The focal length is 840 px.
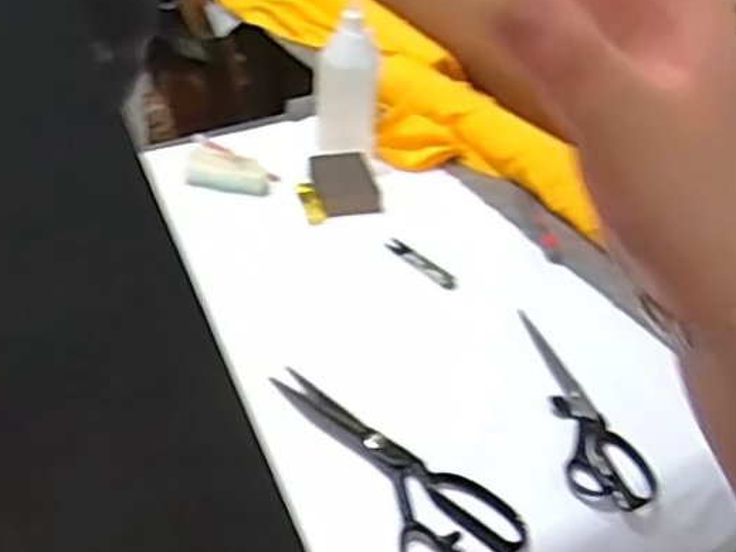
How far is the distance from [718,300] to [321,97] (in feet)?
2.68

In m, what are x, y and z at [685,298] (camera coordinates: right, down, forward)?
(0.108, 0.009, 0.295)

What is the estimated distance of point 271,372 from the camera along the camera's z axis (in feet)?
2.45

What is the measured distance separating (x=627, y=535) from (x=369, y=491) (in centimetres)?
20.8

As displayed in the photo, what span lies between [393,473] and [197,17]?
1.80m

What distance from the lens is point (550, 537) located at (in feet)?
2.08

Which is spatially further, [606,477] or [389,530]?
[606,477]

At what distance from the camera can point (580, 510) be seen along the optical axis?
661mm

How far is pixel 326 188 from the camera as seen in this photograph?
99.0 centimetres

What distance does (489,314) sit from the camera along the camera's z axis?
853mm

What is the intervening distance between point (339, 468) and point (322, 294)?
10.96 inches

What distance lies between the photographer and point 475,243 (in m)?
0.89

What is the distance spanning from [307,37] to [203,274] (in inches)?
24.24

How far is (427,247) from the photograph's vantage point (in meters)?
0.92

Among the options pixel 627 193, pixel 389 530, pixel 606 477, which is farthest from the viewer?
pixel 606 477

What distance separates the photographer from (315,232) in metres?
0.95

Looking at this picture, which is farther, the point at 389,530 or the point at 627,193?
the point at 389,530

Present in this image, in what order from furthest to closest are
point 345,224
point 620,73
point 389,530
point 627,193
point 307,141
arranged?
point 307,141 > point 345,224 > point 389,530 > point 627,193 > point 620,73

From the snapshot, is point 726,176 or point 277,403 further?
point 277,403

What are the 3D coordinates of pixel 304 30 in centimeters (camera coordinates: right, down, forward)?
(-10.7, -39.5, 140.0)

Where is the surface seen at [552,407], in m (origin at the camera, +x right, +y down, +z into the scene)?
(0.160, 0.116, 0.736)

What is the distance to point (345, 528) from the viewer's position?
61.9 centimetres

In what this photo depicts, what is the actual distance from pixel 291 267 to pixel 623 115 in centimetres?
69.2
